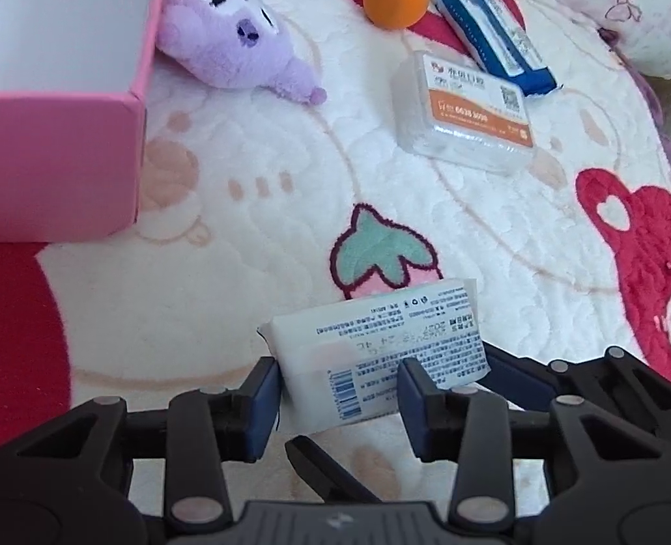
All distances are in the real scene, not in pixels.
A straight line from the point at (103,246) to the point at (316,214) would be 4.1 inches long.
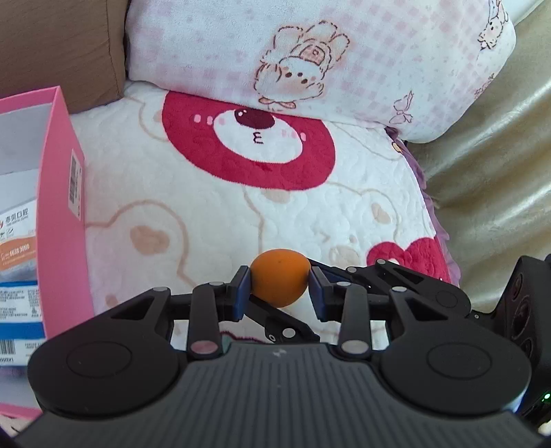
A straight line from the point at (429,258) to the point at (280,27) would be 14.7 inches long.
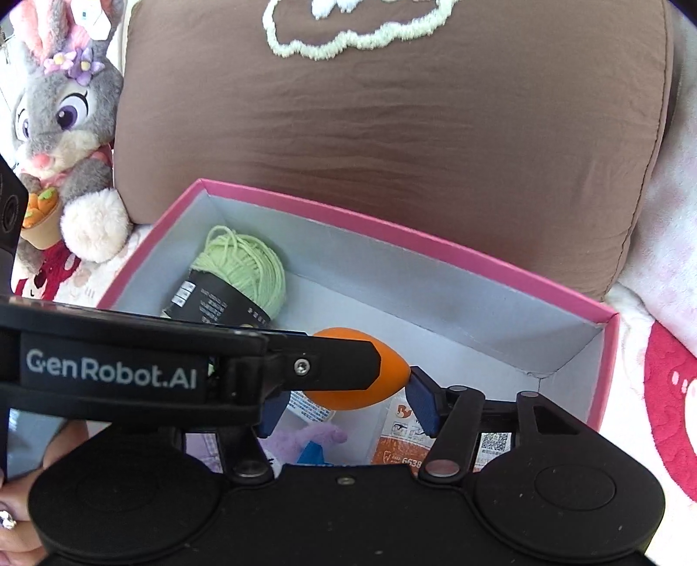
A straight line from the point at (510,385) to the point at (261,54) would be 11.6 inches long.
